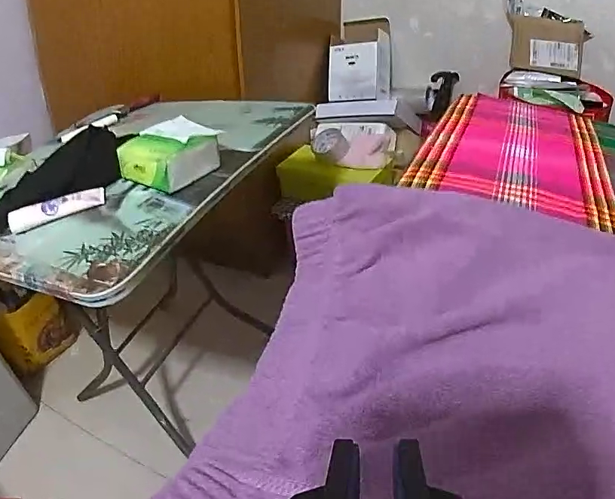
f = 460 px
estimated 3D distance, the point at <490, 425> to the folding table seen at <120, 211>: 57.5 centimetres
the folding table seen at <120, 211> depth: 60.7 centimetres
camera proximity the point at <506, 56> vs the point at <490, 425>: the point at <490, 425>
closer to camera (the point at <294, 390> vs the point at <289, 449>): the point at <289, 449>
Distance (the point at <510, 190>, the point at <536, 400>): 21.3 centimetres
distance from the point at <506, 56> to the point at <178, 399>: 130.2 centimetres
